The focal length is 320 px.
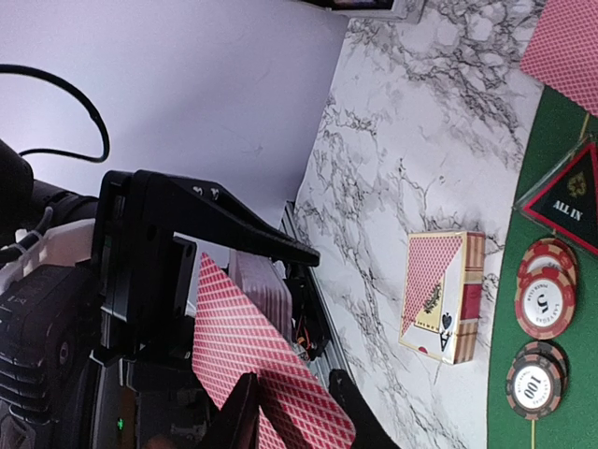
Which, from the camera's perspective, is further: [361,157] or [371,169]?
[361,157]

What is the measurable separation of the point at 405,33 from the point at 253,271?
0.32m

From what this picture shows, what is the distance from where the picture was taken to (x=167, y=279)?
0.17m

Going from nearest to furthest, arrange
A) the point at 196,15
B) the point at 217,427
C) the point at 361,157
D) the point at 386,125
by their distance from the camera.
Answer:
the point at 217,427 → the point at 386,125 → the point at 361,157 → the point at 196,15

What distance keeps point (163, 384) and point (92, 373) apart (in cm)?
501.8

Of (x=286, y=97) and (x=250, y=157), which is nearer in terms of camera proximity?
(x=286, y=97)

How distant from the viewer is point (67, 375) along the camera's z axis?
75mm

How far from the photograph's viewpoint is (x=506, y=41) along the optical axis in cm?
17.0

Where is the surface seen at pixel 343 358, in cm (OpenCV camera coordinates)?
(6.4, 16.7, 36.8)

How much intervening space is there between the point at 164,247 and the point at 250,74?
0.43 metres

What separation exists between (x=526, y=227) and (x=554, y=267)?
0.04 metres

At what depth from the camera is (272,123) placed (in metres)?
0.56

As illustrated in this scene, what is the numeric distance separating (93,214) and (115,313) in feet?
0.18

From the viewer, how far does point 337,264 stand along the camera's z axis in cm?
41.3

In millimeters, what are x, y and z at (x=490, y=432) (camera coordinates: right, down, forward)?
(132, 139, 153)

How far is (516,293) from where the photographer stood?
0.501 ft

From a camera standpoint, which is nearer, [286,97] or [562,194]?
[562,194]

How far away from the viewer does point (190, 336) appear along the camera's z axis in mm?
171

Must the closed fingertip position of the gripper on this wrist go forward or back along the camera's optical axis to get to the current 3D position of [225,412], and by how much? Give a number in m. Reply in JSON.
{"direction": "back", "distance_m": 0.025}

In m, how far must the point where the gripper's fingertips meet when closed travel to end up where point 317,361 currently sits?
0.37

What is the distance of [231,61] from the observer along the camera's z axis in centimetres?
47.7

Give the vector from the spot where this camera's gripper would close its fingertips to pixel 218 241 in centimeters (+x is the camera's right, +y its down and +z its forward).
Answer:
(-3.1, -4.4, 3.7)

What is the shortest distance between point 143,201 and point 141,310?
0.188 ft

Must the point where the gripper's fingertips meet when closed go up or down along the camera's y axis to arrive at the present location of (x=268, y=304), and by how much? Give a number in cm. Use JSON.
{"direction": "up", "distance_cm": 2.8}

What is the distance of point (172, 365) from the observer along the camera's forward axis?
13.7cm

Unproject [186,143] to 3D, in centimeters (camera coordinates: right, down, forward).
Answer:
(-18.6, -13.9, 54.1)

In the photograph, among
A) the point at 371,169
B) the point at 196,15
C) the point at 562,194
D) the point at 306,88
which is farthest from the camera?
the point at 306,88
